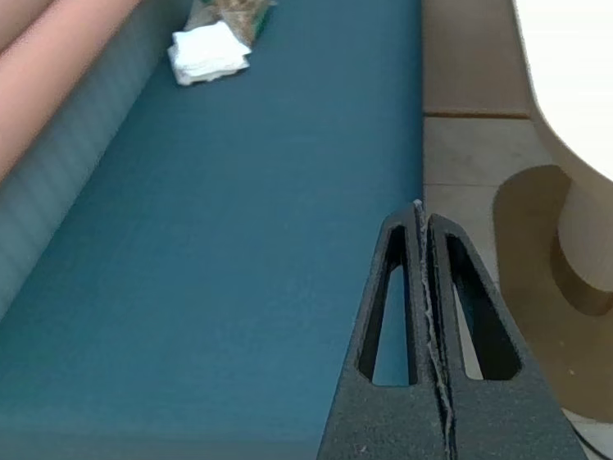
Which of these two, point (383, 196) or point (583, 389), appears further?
point (583, 389)

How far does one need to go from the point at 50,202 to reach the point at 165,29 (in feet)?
1.693

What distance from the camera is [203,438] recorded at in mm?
598

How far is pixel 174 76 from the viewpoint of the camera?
1114 millimetres

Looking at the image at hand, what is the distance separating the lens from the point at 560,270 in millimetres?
1153

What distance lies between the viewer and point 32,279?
78.0 cm

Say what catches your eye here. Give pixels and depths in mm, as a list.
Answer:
- blue bench (213,230): 796 mm

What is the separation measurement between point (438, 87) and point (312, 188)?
1.056m

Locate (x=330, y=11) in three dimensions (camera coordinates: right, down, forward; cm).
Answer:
(6.2, -51.1, 125.0)

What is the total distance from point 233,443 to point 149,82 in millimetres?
774

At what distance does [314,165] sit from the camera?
87.0cm

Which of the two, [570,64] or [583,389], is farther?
[583,389]

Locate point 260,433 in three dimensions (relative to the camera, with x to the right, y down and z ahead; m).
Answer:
(-0.049, 0.224, 0.585)

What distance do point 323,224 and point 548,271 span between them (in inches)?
28.93

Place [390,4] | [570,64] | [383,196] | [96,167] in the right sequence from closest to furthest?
[570,64]
[383,196]
[96,167]
[390,4]

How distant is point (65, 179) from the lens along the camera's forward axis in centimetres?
87.1

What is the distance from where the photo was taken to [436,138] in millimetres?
1644

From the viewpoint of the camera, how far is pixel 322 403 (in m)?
0.589
